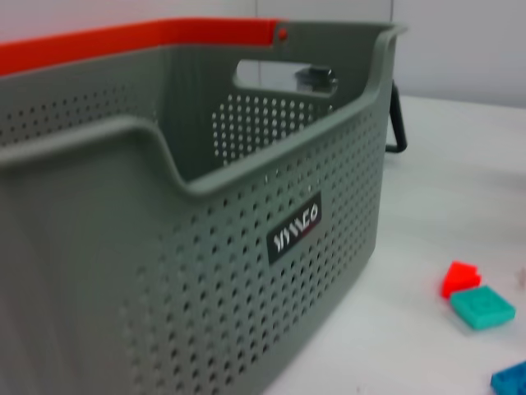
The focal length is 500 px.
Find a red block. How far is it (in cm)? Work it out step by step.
Position in the image: (459, 279)
Opposite edges: (451, 263), (462, 290)
Span in the image = sqrt((462 - 451)^2 + (290 - 263)^2) = 29 px
True span: about 2.4 cm
Depth = focal length * true span / span in the image = 500 * 2.4 / 29 = 41.4 cm
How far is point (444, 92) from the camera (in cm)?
94.2
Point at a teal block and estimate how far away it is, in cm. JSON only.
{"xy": [484, 307], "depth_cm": 35.9}
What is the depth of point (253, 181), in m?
0.241
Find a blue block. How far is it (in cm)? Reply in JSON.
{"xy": [509, 381], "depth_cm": 29.6}
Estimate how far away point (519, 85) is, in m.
0.871
